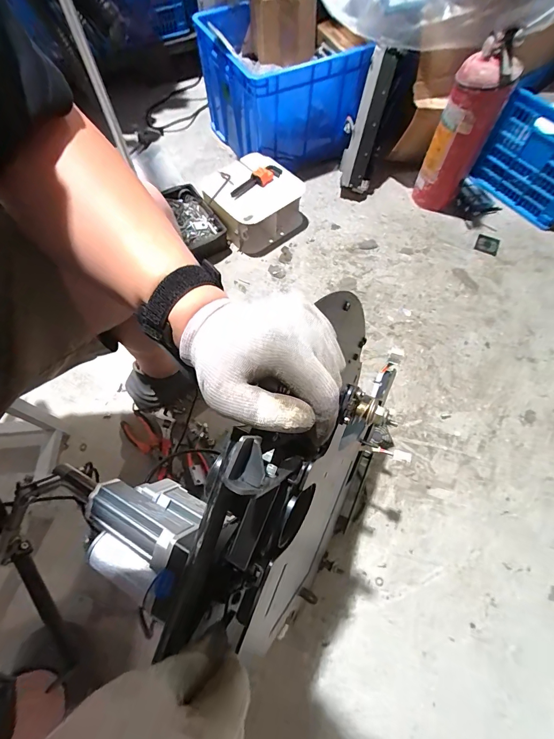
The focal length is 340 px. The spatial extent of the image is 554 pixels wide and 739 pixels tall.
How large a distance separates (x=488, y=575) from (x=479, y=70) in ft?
3.638

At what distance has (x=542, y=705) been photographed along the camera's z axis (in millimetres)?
573

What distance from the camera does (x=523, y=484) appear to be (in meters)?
0.739

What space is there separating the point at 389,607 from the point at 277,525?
21.75 inches

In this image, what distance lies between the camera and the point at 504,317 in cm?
93.7

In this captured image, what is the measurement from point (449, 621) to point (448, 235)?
1000mm

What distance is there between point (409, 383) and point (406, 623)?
0.497 meters

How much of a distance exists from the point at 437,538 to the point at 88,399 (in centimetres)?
83.8

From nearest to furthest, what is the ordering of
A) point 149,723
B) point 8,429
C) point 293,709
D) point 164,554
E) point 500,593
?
point 149,723 < point 164,554 < point 293,709 < point 500,593 < point 8,429

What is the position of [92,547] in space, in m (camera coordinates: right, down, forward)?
(-0.166, 0.159, 0.306)

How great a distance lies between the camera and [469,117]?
2.866 feet

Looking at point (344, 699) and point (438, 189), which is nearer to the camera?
point (344, 699)

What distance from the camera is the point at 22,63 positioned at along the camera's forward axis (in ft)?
0.770

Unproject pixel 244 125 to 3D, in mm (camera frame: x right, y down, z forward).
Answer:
(-103, -775, 1085)

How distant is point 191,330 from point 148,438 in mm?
584

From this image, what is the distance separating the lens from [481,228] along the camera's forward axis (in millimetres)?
1077

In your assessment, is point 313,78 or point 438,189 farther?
point 438,189

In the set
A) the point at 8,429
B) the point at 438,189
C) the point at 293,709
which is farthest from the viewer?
the point at 438,189

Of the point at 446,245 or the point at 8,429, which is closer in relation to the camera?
the point at 8,429

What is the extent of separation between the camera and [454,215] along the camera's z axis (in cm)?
109.6

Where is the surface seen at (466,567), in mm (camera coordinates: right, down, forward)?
(369, 385, 666)

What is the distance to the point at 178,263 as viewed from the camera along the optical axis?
27.0 centimetres

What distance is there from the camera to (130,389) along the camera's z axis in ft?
2.533
